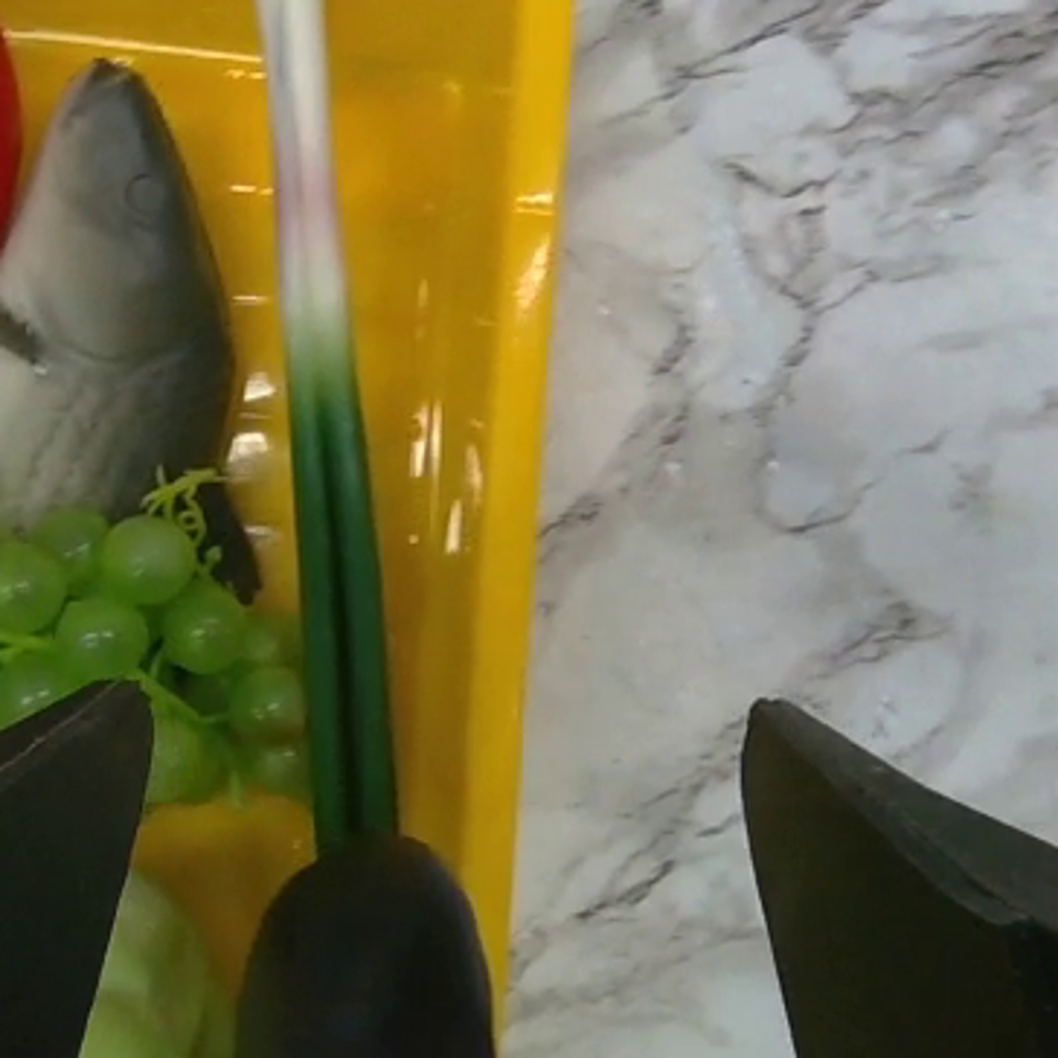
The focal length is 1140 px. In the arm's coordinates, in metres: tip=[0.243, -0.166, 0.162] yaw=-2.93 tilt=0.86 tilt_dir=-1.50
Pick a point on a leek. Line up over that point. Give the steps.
Leek: pixel (338, 547)
Where the gripper would land: (384, 656)
Offset right in the picture ~ -0.010 m
Offset up in the picture ~ 0.024 m
Picture right, in the arm's axes = (cos(yaw), sin(yaw)) = (cos(-2.93), sin(-2.93)) = (-0.978, -0.210)
Picture up, in the arm's axes = (-sin(yaw), cos(yaw)) = (0.210, -0.978)
Move = offset right * picture right + offset up * picture up = -0.010 * (-0.978, -0.210) + 0.024 * (0.210, -0.978) = (0.015, -0.021) m
Goal = tip + move = (0.243, -0.166) + (0.015, -0.021) = (0.258, -0.187) m
Length of the move = sqrt(0.015**2 + (-0.021)**2) = 0.026 m
Lined up to begin with (within 0.02 m)? 0.026 >= 0.02, so no
